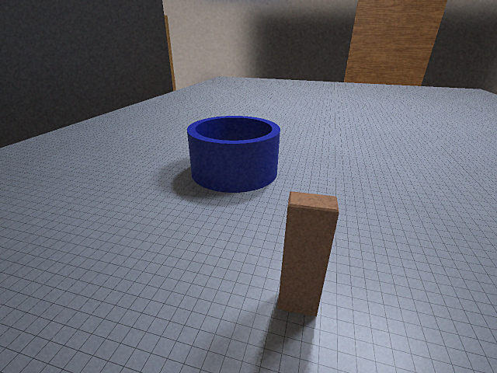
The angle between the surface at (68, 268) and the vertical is 90 degrees.
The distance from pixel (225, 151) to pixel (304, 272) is 133 mm.
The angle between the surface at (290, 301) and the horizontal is 90 degrees.
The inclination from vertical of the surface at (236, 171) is 0 degrees.
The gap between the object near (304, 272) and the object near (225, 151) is 114 mm.
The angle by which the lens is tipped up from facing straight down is 61 degrees.
